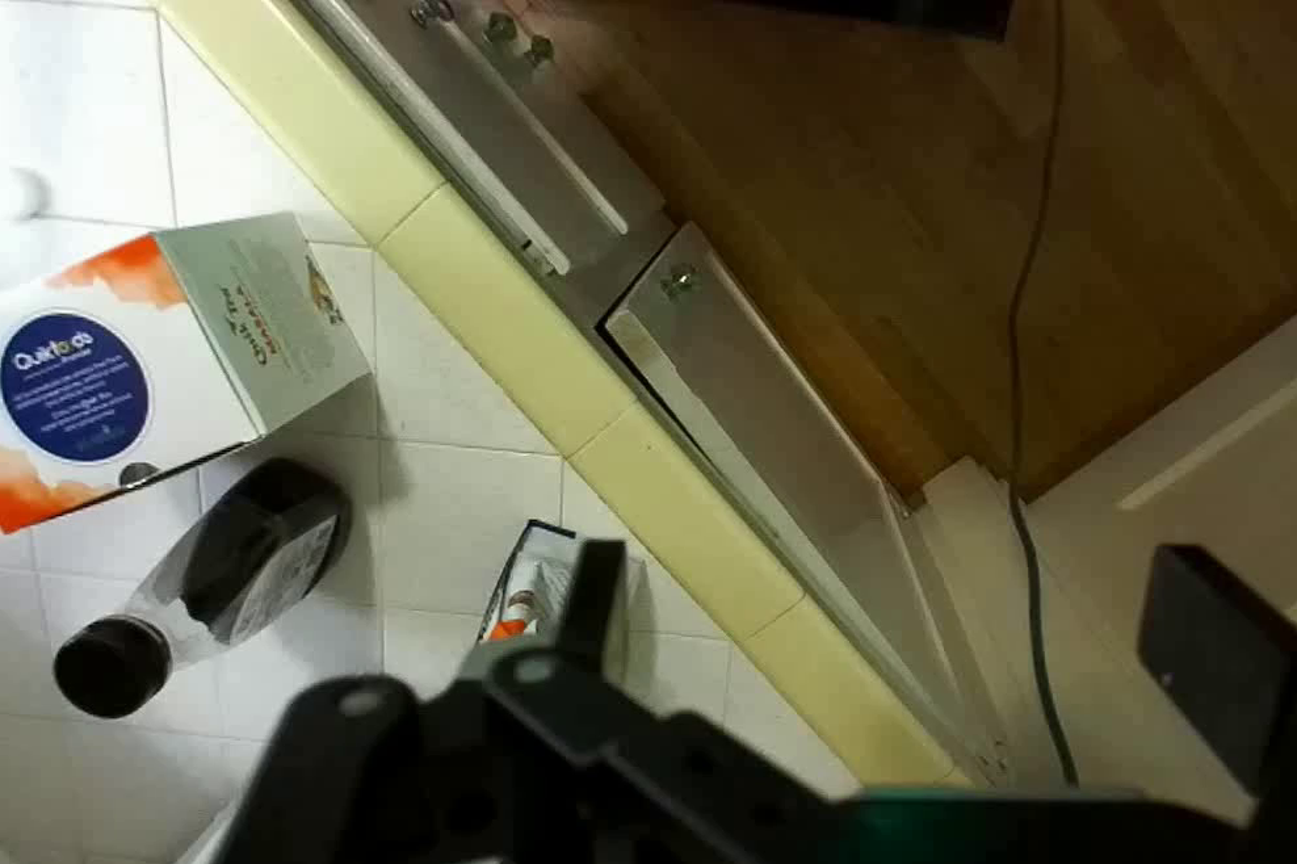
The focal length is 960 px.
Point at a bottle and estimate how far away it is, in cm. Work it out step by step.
Pixel: (256, 553)
Opposite edges: (167, 554), (246, 639)
Apparent span = √((246 − 167)² + (639 − 554)²) = 116 px
Actual span ≈ 6.0 cm
Depth = focal length × actual span ÷ apparent span = 960 × 6.0 ÷ 116 = 49.7 cm
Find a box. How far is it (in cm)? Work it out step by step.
Pixel: (151, 356)
Opposite edges: (95, 256), (182, 467)
Apparent span = √((182 − 95)² + (467 − 256)²) = 228 px
Actual span ≈ 9.5 cm
Depth = focal length × actual span ÷ apparent span = 960 × 9.5 ÷ 228 = 40.0 cm
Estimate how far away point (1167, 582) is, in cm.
15.2
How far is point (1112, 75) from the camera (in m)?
1.32
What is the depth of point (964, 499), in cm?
140.0
